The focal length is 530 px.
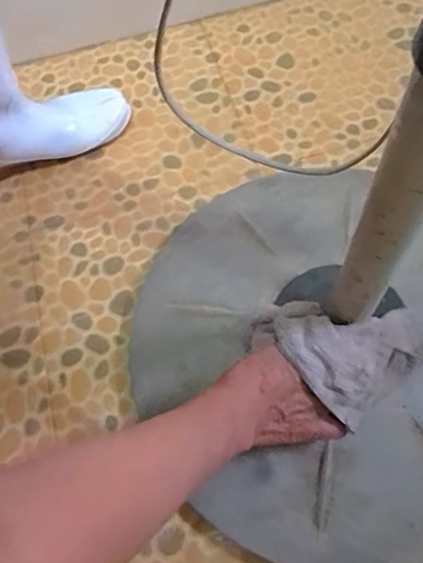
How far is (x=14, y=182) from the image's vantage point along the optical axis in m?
0.699

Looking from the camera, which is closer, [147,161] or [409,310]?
[409,310]

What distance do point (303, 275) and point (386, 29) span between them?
1.479 feet

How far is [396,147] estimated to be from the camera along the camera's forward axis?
249 mm

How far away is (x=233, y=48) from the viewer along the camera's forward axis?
774 millimetres

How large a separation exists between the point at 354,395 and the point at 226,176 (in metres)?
0.342

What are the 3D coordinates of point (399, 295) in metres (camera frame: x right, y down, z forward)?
(0.189, 0.014, 0.536)

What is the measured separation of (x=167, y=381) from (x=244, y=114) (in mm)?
386

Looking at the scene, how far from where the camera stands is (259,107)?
28.55 inches

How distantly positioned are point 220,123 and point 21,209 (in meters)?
0.286

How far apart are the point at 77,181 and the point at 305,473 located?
0.448 meters

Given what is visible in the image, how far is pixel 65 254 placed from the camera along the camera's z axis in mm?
648

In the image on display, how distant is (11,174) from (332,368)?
49.5cm

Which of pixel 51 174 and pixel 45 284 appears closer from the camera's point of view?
pixel 45 284

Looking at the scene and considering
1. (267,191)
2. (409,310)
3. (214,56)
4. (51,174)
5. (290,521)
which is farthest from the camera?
(214,56)

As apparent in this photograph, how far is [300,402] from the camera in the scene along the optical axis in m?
0.441

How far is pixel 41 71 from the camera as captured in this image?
31.13 inches

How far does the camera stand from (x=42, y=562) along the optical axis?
0.237 meters

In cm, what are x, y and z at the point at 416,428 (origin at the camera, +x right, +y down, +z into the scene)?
(18.7, 13.4, 49.1)

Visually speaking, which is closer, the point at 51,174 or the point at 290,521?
the point at 290,521

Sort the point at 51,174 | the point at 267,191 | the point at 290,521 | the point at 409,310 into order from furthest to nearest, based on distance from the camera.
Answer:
1. the point at 51,174
2. the point at 267,191
3. the point at 409,310
4. the point at 290,521

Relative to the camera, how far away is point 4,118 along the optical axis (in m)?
0.589

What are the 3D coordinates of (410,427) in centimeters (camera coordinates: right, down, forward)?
(18.2, 13.3, 49.2)
